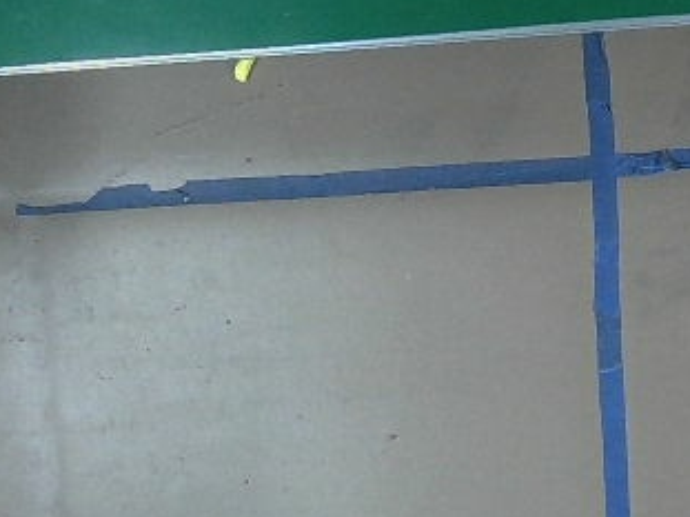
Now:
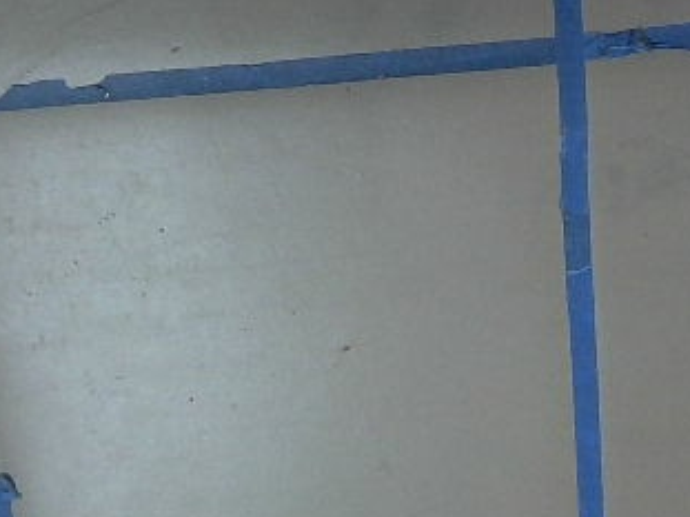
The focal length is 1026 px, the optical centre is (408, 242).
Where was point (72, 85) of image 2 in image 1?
[155, 189]
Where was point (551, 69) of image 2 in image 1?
[586, 185]
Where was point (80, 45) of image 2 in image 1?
[165, 154]
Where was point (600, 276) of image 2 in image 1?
[630, 374]
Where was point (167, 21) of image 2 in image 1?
[243, 134]
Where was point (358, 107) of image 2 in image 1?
[411, 215]
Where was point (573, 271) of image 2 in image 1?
[605, 370]
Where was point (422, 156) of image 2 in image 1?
[468, 260]
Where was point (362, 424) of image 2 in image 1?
[406, 510]
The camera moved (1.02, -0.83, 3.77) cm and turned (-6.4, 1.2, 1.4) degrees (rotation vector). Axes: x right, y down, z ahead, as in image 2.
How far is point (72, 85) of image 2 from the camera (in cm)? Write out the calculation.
In image 1: (155, 189)
Lens distortion: small
With the camera's turn undone = (155, 189) rotated by (6.4, -1.2, -1.4) degrees = (126, 79)
Shift in x = 126 - 72 = 54 px
Pixels from centre = 126 - 408 = -282 px
Depth = (focal length × move right - pixels from centre × move ahead) / shift = (1026 × 1.02 - (-282) × 3.77) / 54 = (1046.52 - (-1063.14)) / 54 = 2109.66 / 54 = 39.1 cm
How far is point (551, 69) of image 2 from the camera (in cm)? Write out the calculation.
In image 1: (586, 185)
Lens distortion: small
With the camera's turn undone = (586, 185) rotated by (6.4, -1.2, -1.4) degrees = (563, 65)
Shift in x = 563 - 551 = 12 px
Pixels from centre = 563 - 408 = 155 px
Depth = (focal length × move right - pixels from centre × move ahead) / shift = (1026 × 1.02 - 155 × 3.77) / 12 = (1046.52 - 584.35) / 12 = 462.17 / 12 = 38.5 cm
